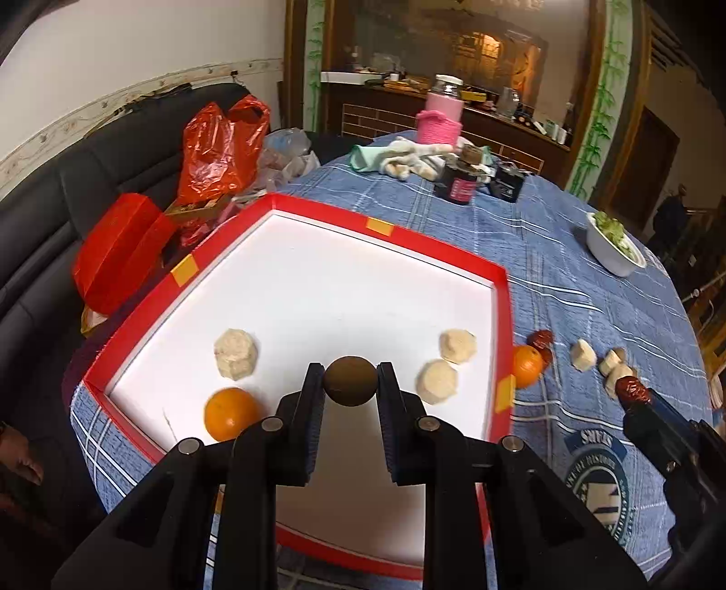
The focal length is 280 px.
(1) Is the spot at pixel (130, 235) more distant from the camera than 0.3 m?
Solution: yes
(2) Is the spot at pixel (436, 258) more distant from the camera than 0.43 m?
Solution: no
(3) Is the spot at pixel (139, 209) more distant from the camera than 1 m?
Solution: no
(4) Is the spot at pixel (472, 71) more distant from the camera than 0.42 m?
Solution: yes
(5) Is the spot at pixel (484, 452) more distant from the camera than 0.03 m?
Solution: yes
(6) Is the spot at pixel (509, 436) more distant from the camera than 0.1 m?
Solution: no
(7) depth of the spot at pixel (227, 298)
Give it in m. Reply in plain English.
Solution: That's 0.214 m.
